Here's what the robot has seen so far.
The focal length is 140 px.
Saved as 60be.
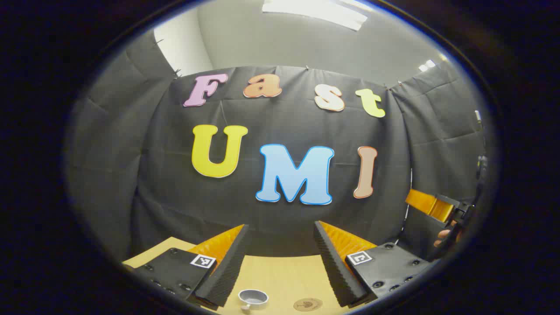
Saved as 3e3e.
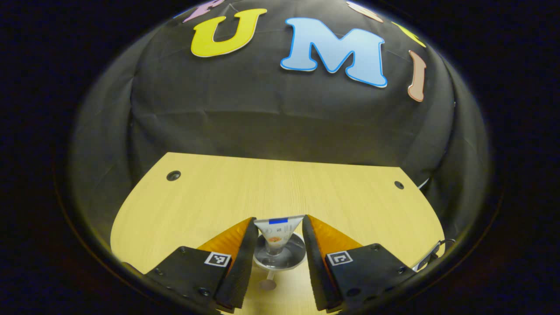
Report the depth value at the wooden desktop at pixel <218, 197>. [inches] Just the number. 13.5
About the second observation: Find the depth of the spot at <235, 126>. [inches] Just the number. 20.8
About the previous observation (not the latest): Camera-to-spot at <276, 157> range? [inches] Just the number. 30.3
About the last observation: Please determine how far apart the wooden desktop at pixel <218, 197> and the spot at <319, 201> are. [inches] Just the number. 10.9
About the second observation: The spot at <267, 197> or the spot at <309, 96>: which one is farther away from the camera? spot at <309, 96>
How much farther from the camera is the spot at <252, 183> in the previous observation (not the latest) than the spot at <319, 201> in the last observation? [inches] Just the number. 15.5
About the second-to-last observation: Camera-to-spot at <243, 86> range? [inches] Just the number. 31.0
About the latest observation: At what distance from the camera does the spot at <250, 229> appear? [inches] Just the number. 4.5
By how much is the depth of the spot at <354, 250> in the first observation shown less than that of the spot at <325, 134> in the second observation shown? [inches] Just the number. 17.6
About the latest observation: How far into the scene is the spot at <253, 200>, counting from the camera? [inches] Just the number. 13.7
